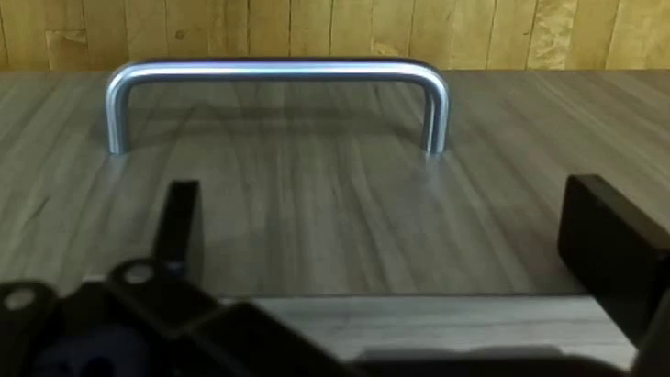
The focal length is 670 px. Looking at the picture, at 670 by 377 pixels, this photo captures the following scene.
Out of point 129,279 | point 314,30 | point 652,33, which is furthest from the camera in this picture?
point 652,33

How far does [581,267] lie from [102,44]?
87.1 cm

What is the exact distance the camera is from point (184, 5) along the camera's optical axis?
90.0 cm

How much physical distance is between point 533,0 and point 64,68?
67.4cm

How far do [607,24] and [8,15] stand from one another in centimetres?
84.9

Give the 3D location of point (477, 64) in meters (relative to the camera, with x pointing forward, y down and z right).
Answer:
(1.001, -0.183, 0.207)

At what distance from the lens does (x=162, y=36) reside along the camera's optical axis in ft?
3.00

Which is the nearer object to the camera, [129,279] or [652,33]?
[129,279]

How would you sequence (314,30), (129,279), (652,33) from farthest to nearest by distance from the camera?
(652,33) > (314,30) > (129,279)

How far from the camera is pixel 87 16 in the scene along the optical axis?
889mm

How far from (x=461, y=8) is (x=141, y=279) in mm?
912

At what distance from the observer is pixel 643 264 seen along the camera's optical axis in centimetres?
13.6

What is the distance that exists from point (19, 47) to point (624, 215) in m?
0.93

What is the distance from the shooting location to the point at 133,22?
90.2cm

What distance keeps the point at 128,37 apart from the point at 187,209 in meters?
0.84

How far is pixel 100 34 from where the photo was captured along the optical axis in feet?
2.96

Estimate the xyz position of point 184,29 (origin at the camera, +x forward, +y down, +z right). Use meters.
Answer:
(0.916, -0.224, -0.213)

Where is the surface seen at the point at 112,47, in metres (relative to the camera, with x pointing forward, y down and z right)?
(0.914, -0.201, -0.317)

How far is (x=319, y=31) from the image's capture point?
0.94 metres

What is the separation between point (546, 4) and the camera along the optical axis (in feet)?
3.18

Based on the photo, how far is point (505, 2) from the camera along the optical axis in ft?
3.15
